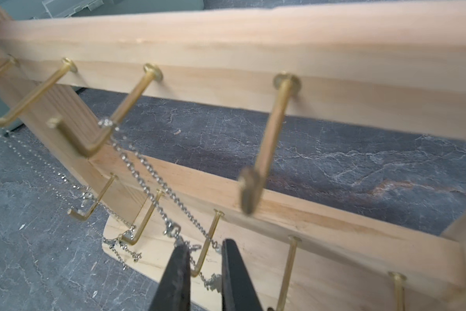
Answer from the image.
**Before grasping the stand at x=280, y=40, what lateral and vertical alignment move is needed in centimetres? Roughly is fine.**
2 to the right, 8 up

